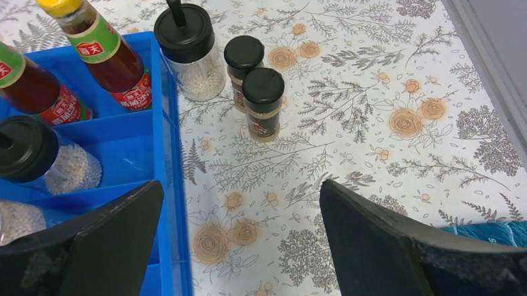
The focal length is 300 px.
The blue tray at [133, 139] is positioned to the gripper's left.
Of the blue cloth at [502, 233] and the black cap at [183, 24], the fingertips are closer to the black cap.
The fingertips would draw level with the blue tray after a forward move of seven inches.
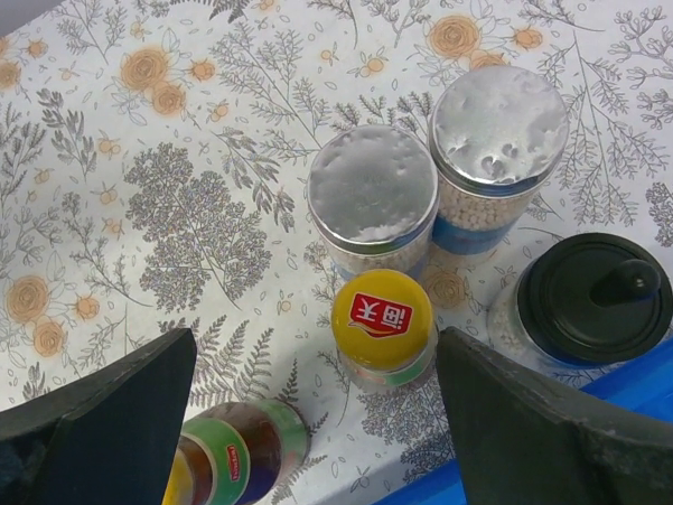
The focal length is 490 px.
The green label at [217, 437] is positioned to the gripper's left.
The fingertips would draw level with the black cap after a forward move of two inches.
